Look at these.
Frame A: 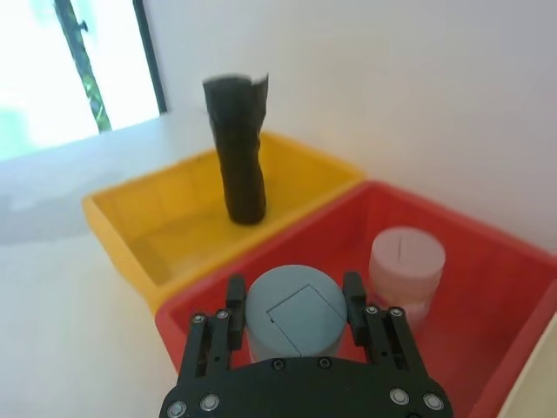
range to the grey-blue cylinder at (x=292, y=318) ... 148 millimeters
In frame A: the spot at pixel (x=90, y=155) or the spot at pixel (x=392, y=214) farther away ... the spot at pixel (x=90, y=155)
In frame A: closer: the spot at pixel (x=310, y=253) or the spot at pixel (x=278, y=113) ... the spot at pixel (x=310, y=253)
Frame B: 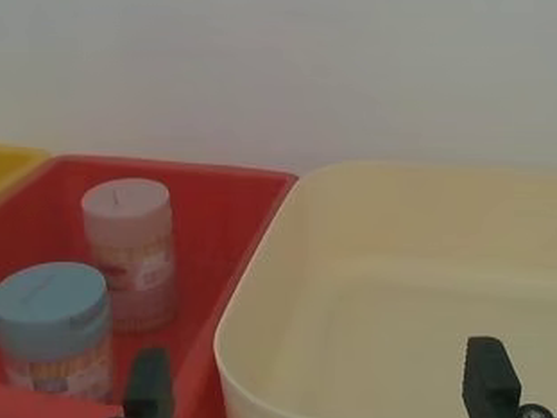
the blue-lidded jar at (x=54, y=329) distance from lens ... 299 millimeters
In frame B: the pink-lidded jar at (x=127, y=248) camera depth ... 388 millimeters
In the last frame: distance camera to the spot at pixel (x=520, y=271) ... 464 millimeters
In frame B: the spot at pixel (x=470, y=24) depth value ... 464 millimeters
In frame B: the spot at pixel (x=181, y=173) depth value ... 474 millimeters
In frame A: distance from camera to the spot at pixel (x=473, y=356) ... 271 millimeters
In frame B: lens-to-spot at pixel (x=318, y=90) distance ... 511 millimeters
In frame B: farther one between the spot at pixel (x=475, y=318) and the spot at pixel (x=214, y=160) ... the spot at pixel (x=214, y=160)
